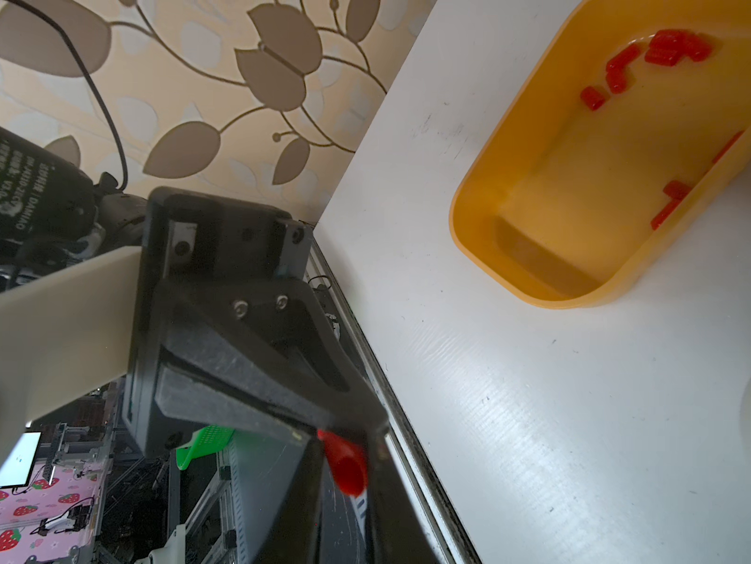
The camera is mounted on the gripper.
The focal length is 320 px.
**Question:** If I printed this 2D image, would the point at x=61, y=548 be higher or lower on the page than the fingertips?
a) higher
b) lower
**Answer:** b)

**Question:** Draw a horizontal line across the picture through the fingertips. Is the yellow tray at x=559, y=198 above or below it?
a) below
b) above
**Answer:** b)

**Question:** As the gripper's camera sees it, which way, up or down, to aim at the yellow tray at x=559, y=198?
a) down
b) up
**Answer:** b)

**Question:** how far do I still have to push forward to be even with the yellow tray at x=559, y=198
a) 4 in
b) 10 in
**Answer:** b)

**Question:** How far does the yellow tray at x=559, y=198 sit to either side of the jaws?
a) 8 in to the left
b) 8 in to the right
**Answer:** b)

